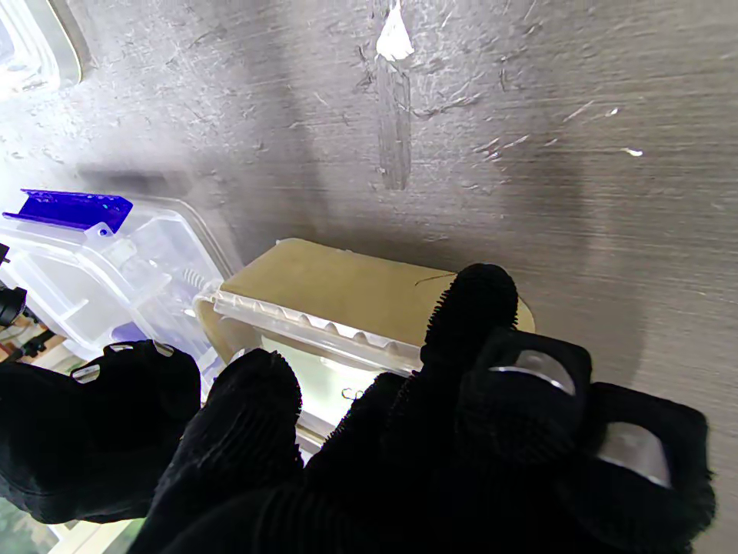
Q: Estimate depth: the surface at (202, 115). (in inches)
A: 7.9
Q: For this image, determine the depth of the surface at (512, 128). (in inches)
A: 5.1
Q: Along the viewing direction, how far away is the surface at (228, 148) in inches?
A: 8.1
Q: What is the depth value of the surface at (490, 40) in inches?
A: 4.7
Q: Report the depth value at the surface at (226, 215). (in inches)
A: 9.7
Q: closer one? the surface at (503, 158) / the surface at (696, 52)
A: surface at (696, 52)
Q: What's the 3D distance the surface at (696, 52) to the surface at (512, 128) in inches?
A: 1.8
